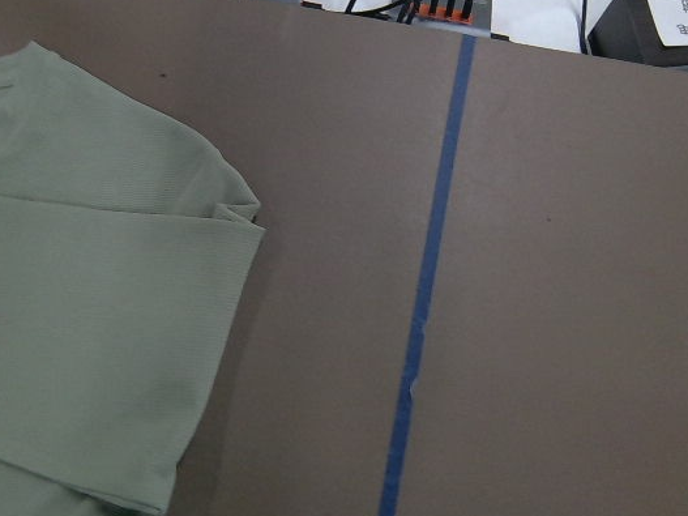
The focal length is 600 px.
Which is farther out, the spot at (674, 233) or the spot at (35, 512)? -> spot at (674, 233)
Report the point-to-point distance between the spot at (35, 512) and the spot at (295, 129). Answer in millimetres. Just the number. -> 295
How far is it from the spot at (674, 233) over to the spot at (278, 64), in millimetres? Just the number. -> 303
